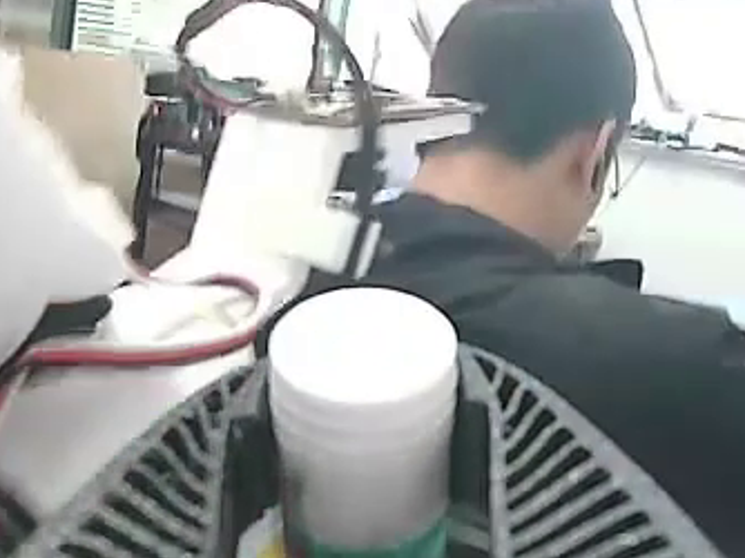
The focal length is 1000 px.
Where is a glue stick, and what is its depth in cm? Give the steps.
Pixel: (362, 358)
Endpoints: (284, 523), (444, 523)
Span in pixels = 444 - 284 = 160 px
Real span ≈ 2.0 cm
Distance from the camera = focal length * real span / span in pixels = 1000 * 2.0 / 160 = 12.5 cm
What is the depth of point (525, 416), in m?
0.112
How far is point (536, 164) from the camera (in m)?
0.803
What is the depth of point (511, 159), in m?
0.801
